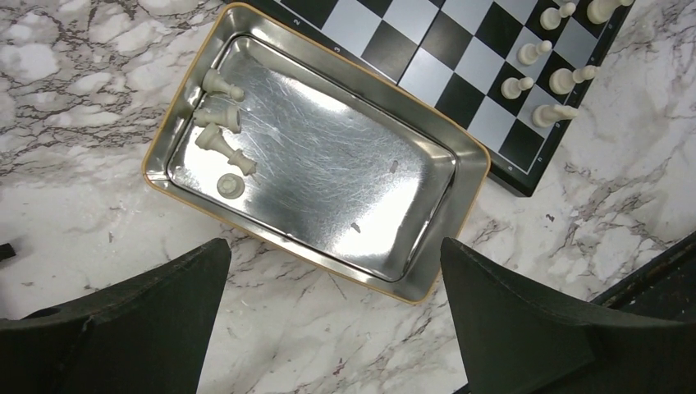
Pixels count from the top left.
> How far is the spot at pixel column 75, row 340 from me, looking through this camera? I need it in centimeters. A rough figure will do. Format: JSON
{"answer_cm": 6}
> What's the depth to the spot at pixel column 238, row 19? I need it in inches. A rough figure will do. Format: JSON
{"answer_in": 8}
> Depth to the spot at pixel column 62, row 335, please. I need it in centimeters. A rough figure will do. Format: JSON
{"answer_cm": 6}
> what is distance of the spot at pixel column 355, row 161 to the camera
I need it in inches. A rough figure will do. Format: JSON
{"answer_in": 10}
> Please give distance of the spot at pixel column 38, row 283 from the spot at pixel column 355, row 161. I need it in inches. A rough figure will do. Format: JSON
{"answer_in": 9}
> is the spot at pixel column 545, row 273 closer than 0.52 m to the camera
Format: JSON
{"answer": true}
